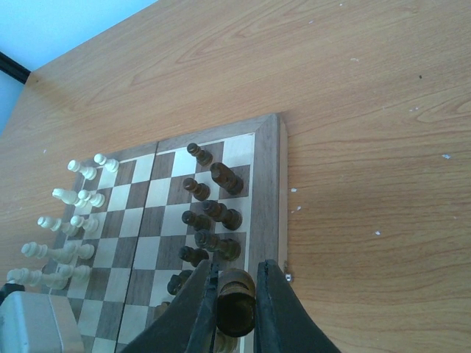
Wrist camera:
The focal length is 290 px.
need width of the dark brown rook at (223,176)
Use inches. 0.6
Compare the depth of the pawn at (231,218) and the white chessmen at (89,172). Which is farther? white chessmen
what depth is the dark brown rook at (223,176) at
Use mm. 229
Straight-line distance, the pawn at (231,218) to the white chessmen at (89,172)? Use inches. 8.8
